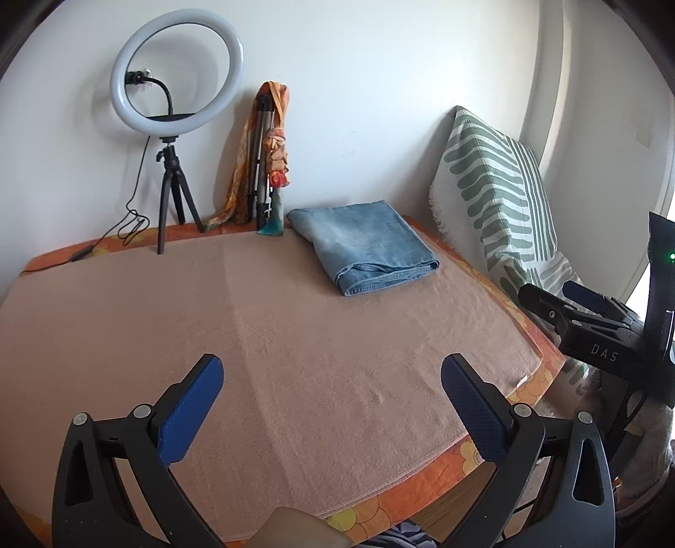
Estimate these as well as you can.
Query: Which is nearer in depth, the surface at column 178, row 268 or the surface at column 415, row 103?
Result: the surface at column 178, row 268
Query: What depth would a depth sensor at the camera report for the surface at column 184, row 120? Say it as you would aloud.
Result: thirty-three centimetres
Query: Camera distance of the surface at column 355, row 193? Say it as you would aloud.
Result: sixty-nine centimetres
Query: How much distance separates the camera from the surface at column 276, row 314? Say it as you would aloud.
Result: forty-one centimetres
Query: Checking: how far is the surface at column 117, row 302 from the surface at column 184, row 120? Say it as you would aloud.
Result: thirty-four centimetres
